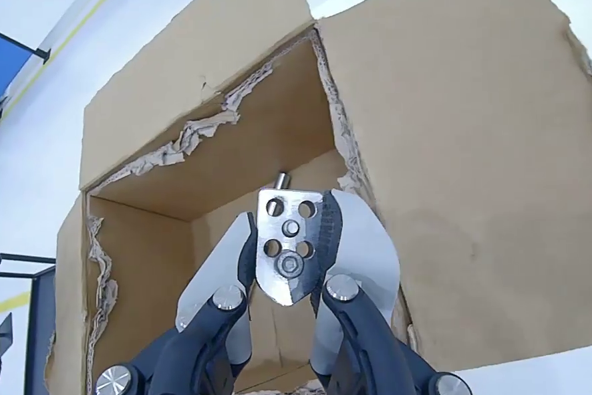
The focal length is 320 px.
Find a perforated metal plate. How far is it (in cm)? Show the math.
Location: (287, 250)
Opposite edges: (285, 305), (290, 190)
Size in pixels = √((290 − 285)² + (305 − 190)²) = 115 px
Physical size ≈ 4.1 cm
Depth = focal length × physical size ÷ size in pixels = 320 × 4.1 ÷ 115 = 11.4 cm
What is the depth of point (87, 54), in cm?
255.7
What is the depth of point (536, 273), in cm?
13.4
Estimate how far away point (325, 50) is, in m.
0.216
